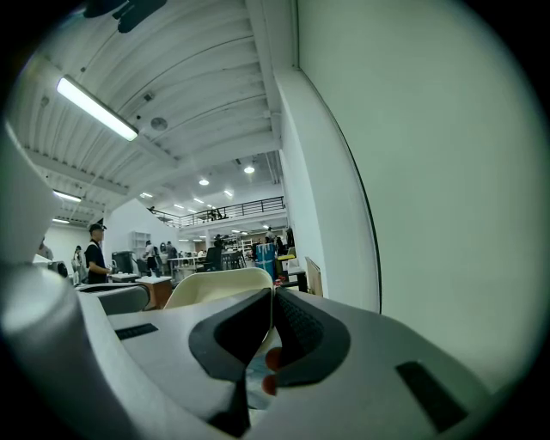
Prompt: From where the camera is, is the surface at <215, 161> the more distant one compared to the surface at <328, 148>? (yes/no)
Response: Yes.

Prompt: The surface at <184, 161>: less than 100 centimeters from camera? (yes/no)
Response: No.

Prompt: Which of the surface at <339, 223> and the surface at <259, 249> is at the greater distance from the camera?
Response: The surface at <259, 249>.

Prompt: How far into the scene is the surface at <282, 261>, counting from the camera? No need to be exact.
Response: Around 274 centimeters.

